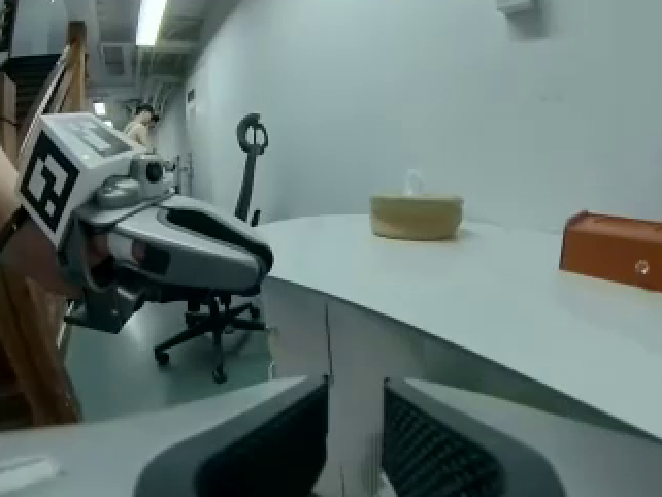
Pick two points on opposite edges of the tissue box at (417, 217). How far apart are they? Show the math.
True size ≈ 20.4 cm
Endpoints: (369, 216), (460, 219)
Apparent size = √((460 − 369)² + (219 − 216)²) = 91 px
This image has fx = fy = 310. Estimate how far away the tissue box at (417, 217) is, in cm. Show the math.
Distance = focal length × true size ÷ apparent size = 310 × 20.4 ÷ 91 = 69.5 cm
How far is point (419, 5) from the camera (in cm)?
85.0
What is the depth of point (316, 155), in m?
1.429
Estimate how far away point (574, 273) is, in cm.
43.8
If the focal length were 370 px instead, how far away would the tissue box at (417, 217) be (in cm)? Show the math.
Distance = focal length × true size ÷ apparent size = 370 × 20.4 ÷ 91 = 82.9 cm
